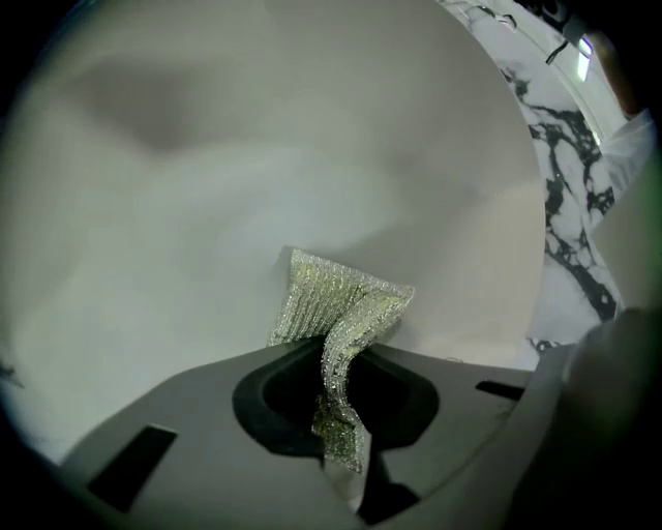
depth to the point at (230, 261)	8.0 centimetres.
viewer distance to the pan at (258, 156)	7.8 centimetres.
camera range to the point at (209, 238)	7.7 centimetres.
